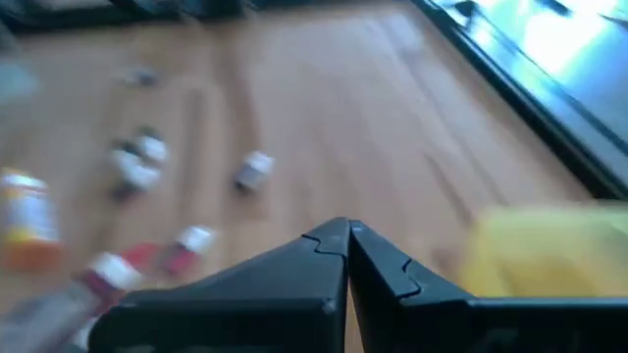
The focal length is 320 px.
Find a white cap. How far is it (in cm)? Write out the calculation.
Position in the image: (197, 236)
Edge pixels: (189, 249), (204, 226)
Size in the image = √((204 − 189)² + (249 − 226)²) = 27 px
Actual size ≈ 2.5 cm
Depth = focal length × actual size / size in the image = 320 × 2.5 / 27 = 29.6 cm
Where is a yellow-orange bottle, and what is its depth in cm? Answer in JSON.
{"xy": [31, 249], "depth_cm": 26.0}
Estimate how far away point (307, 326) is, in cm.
3.6
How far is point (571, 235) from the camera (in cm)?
24.5
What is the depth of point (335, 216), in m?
0.308
